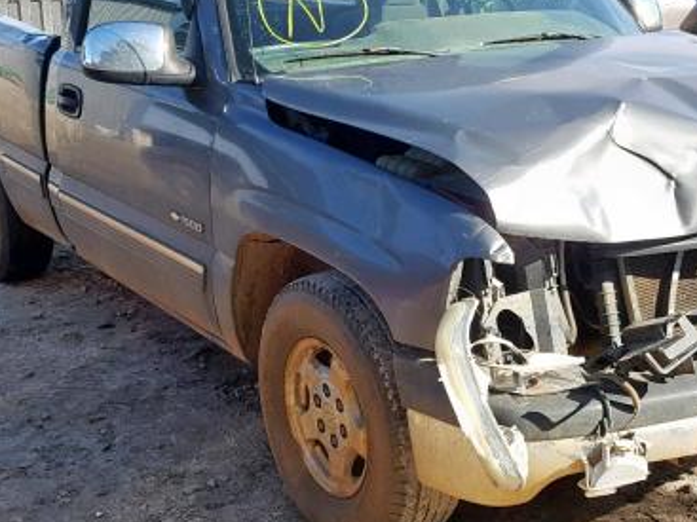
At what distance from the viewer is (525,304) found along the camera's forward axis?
295 centimetres

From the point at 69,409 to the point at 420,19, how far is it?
206 centimetres

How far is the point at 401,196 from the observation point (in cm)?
297

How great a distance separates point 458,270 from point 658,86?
105 centimetres

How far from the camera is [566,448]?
2.80 m

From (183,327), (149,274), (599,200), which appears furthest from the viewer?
(183,327)

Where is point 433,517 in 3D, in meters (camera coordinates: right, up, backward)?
(0.24, -0.71, -3.19)

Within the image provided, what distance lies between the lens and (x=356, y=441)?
3278 millimetres

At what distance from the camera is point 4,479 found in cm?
411

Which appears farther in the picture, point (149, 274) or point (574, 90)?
point (149, 274)

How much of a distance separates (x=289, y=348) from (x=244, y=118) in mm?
749

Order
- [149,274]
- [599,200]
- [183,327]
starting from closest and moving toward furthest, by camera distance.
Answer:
[599,200] → [149,274] → [183,327]

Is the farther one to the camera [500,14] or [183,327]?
[183,327]

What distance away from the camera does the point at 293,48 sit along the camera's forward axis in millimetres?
3889

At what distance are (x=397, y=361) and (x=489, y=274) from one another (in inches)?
13.2

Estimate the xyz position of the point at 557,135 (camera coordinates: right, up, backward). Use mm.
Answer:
(564, 338, -3021)

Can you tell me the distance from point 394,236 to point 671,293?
796 millimetres

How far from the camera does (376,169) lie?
3.10 m

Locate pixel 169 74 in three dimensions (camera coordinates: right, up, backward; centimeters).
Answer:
(-59, 62, -380)

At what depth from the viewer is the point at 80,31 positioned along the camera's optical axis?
15.8 ft

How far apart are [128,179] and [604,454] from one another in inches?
89.1

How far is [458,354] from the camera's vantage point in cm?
270
